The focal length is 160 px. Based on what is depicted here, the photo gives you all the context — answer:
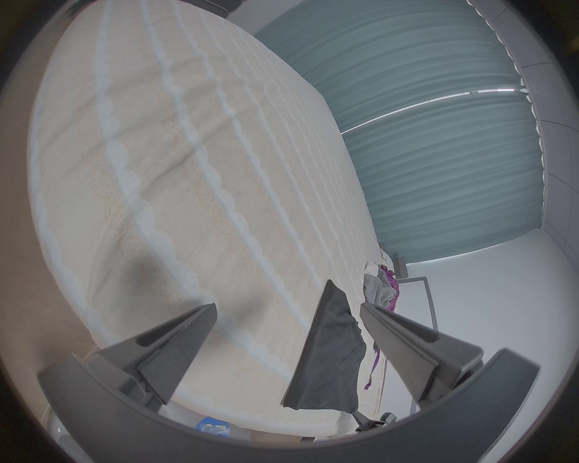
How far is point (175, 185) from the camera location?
4.39 inches

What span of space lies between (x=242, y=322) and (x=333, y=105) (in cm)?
179.4

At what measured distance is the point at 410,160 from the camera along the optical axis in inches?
46.46

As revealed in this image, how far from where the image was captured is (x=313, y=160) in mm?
380

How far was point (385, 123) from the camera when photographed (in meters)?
1.126

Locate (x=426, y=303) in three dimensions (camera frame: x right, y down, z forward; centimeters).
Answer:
(128.7, 67.0, 108.1)

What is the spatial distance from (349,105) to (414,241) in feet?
5.325

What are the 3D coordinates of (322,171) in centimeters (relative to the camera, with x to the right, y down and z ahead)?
(9.6, -16.9, 42.2)

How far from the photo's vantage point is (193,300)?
107 mm

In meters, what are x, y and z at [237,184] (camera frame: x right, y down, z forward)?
(-0.058, -0.054, 0.168)

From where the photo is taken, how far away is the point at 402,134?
1099 millimetres

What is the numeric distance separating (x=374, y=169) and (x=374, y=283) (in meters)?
1.288

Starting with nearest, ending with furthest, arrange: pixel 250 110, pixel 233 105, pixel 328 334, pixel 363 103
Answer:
pixel 233 105
pixel 250 110
pixel 328 334
pixel 363 103

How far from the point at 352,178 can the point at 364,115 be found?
906 millimetres

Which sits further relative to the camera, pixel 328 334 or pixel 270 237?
pixel 328 334

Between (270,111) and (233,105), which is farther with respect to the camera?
(270,111)

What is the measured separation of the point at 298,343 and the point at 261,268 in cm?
12.7

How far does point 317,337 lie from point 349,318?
11.1 centimetres

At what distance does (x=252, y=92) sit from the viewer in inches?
8.83

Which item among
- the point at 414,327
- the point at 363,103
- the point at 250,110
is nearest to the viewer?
the point at 414,327

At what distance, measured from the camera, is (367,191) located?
153.5 cm

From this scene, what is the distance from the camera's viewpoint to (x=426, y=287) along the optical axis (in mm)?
1221

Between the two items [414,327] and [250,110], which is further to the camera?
[250,110]
